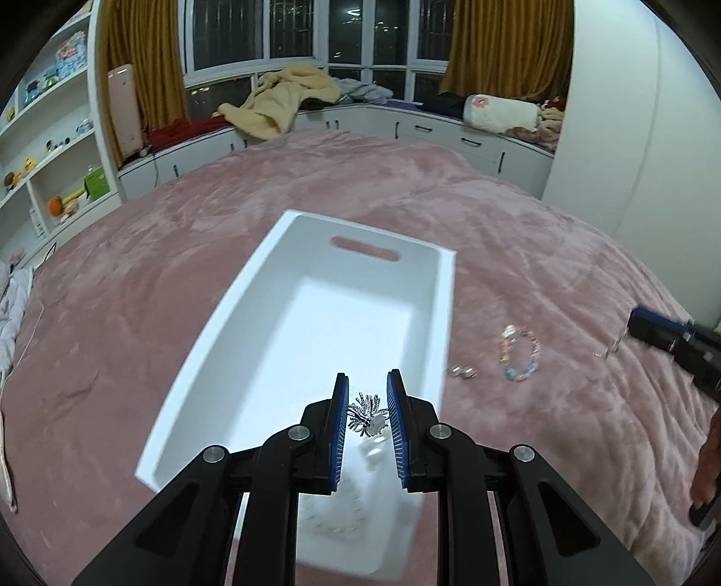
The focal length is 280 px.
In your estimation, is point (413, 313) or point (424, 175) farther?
point (424, 175)

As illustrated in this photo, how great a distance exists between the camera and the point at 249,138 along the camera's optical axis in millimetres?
1276

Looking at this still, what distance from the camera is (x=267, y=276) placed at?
10.05 inches

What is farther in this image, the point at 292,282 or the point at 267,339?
the point at 292,282

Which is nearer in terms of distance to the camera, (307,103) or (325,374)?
(325,374)

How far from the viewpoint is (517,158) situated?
1.21 metres

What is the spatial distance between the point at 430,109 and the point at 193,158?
1521mm

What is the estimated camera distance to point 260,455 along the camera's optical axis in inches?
2.68

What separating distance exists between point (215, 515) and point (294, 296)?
304 millimetres

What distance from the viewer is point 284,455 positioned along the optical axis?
6.9 centimetres

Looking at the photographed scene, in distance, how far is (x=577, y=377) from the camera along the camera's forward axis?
0.28m

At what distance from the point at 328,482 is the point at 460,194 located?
24.52 inches

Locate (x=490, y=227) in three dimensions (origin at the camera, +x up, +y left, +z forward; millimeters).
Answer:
(163, -246, 485)

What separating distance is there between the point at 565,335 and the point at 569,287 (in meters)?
0.12

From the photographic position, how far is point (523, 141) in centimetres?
113.5

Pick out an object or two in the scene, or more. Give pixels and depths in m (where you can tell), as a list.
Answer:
- white box (289,239): 0.277 m
- colourful bead bracelet (521,353)
- pink blanket (563,271): 0.417 m

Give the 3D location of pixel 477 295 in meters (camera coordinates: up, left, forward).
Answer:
(0.023, -0.159, 0.366)

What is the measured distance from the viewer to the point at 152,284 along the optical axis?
335 mm
